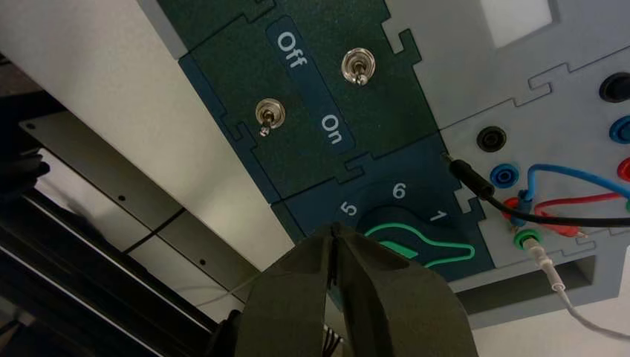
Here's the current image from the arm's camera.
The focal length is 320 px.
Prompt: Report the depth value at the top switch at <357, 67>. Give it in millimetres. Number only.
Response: 160

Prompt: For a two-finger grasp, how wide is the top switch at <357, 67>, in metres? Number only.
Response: 0.017

